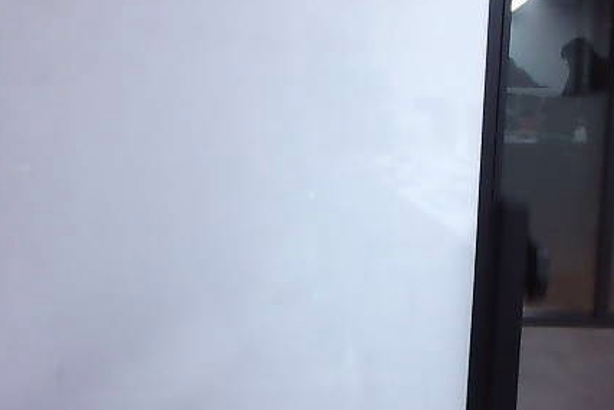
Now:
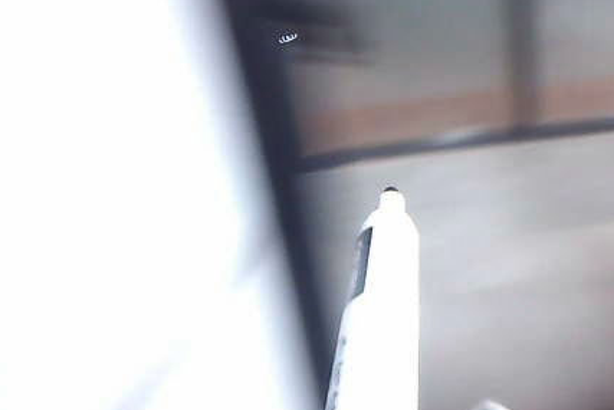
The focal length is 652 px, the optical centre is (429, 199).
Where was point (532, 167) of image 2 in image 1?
[607, 353]
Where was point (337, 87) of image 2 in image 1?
hidden
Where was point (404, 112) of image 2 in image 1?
hidden
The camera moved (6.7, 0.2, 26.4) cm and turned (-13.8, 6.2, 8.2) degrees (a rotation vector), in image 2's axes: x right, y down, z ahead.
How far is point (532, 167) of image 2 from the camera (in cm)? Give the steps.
In image 1: (607, 353)
Lens distortion: small
Without the rotation = (607, 353) rotated by (13.8, -6.2, -8.2) degrees = (538, 171)
Disparity in x = 538 - 532 = 6 px, too small to triangulate
Depth: about 286.8 cm
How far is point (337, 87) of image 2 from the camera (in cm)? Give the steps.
In image 1: hidden, so can't triangulate
Depth: about 286.8 cm
